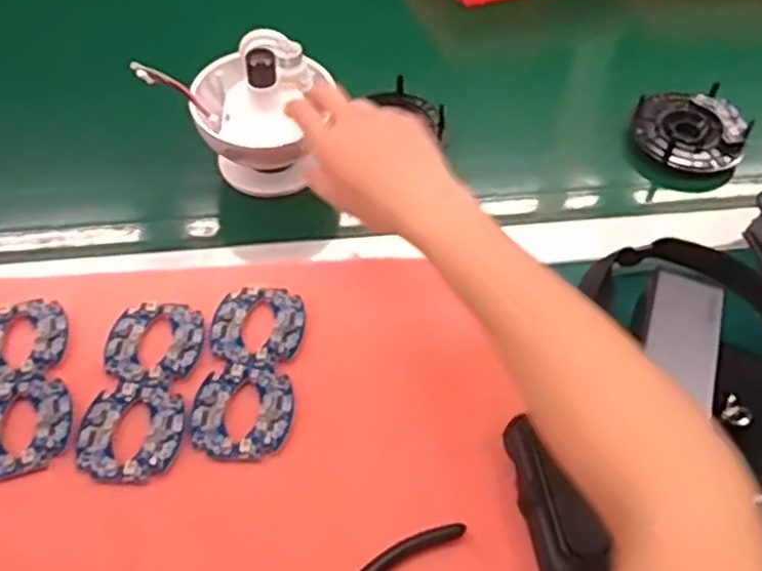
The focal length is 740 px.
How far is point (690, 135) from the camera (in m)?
0.662
